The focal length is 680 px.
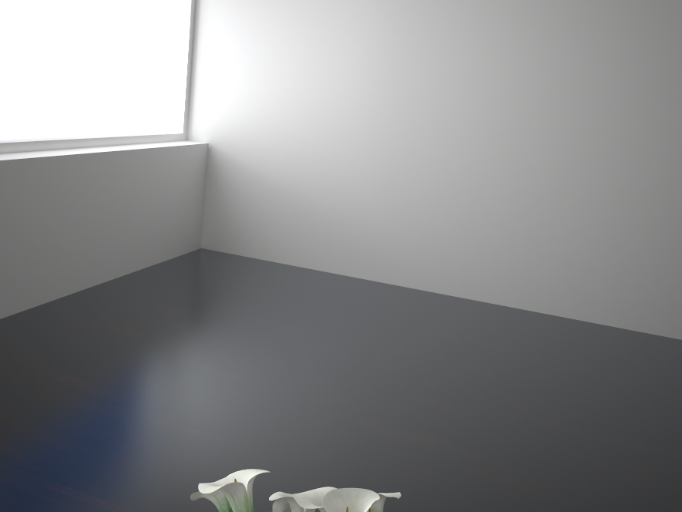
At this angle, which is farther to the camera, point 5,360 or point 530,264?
point 530,264

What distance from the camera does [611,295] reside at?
460cm

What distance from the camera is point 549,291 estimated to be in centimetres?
473

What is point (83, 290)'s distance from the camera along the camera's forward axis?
14.2 feet

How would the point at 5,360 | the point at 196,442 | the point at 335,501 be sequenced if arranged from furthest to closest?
1. the point at 5,360
2. the point at 196,442
3. the point at 335,501

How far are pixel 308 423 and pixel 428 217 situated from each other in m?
2.32

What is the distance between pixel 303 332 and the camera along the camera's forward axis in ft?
13.1

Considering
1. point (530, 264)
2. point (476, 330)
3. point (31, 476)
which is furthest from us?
point (530, 264)

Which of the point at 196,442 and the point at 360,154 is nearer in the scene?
the point at 196,442

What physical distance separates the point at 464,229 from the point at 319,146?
1248 mm

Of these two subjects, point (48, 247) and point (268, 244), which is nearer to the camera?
point (48, 247)

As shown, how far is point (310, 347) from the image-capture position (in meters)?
3.78

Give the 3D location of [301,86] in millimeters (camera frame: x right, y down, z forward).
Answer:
(-299, -1282, 5046)

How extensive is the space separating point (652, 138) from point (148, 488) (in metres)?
3.60

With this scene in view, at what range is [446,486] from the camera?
261 cm

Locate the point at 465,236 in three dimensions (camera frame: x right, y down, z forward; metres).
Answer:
(0.89, -0.14, 4.85)

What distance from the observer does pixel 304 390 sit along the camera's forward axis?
10.7 feet

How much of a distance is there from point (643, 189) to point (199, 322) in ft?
9.57

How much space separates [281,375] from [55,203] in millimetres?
1724

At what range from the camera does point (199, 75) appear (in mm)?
5324

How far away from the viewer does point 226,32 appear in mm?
5168

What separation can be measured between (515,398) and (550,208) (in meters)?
1.68

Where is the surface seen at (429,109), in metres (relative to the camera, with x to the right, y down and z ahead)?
(0.63, -1.04, 4.75)
